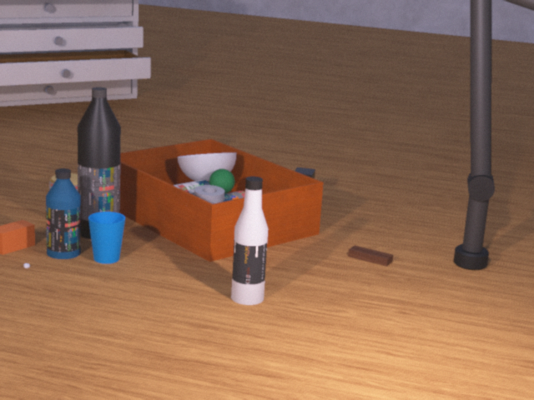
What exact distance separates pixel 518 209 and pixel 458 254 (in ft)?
1.502

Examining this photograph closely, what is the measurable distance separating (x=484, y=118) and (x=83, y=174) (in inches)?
31.94

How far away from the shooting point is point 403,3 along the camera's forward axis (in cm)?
509.1

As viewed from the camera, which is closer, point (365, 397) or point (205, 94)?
point (365, 397)

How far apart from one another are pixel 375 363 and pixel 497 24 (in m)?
3.715

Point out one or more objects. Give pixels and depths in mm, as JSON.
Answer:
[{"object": "ball", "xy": [223, 179], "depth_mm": 2154}, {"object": "bottle", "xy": [98, 159], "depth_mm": 1997}]

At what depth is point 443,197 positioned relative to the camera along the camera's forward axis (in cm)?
246.1

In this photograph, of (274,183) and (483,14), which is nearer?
(483,14)

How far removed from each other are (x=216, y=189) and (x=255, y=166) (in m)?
0.178

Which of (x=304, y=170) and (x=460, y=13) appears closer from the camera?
(x=304, y=170)

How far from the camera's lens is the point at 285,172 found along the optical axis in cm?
220.4

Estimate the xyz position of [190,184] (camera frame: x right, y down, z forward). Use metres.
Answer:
(-0.170, -0.034, 2.195)

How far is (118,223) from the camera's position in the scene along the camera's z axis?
1908 mm

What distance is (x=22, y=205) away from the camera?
87.66 inches

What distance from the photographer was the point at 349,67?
4.060 m

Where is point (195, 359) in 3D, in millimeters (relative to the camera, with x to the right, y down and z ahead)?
(-114, 256, 1581)

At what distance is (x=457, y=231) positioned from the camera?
87.92 inches

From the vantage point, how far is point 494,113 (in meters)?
3.395
